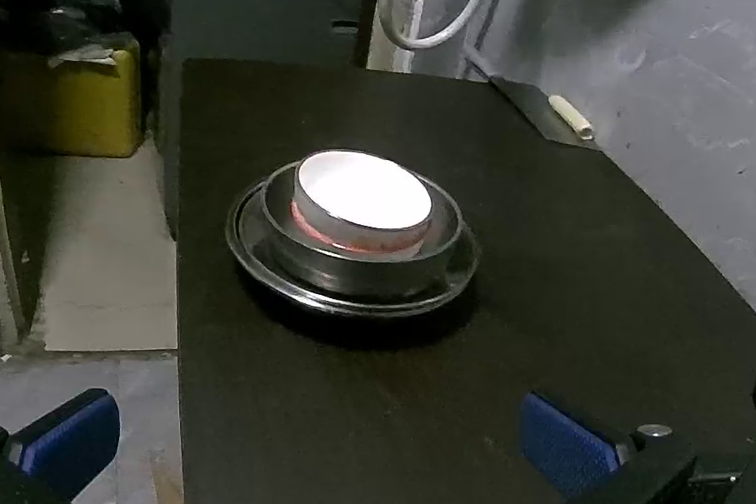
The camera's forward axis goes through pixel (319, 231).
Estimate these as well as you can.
Relative to the camera, where is the small pale roll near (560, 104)? Axes are x right, y down, z forward; units are meters.
(0.310, -0.177, 0.746)
